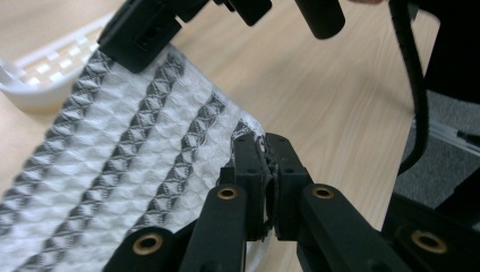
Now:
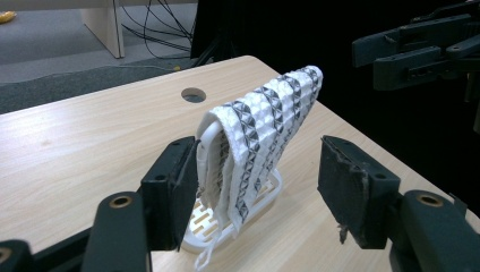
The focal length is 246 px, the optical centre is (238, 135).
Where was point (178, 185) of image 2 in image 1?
on the gripper
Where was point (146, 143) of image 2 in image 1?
out of view
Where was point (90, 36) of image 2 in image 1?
out of view
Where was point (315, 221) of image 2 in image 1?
[222, 51]
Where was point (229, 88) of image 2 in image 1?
out of view
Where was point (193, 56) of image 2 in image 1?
out of view
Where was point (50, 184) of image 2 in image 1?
out of view
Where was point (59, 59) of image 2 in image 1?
out of view
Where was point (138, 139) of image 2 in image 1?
out of view
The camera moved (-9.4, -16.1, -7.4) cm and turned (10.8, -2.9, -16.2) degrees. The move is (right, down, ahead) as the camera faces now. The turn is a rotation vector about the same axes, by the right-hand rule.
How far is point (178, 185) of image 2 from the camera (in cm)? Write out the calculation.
Match in image 1: it moves with the camera, so can't triangulate
Estimated depth ≈ 7.3 cm
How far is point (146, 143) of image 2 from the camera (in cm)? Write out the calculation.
Match in image 1: out of view, so can't triangulate
Estimated depth ≈ 37.4 cm
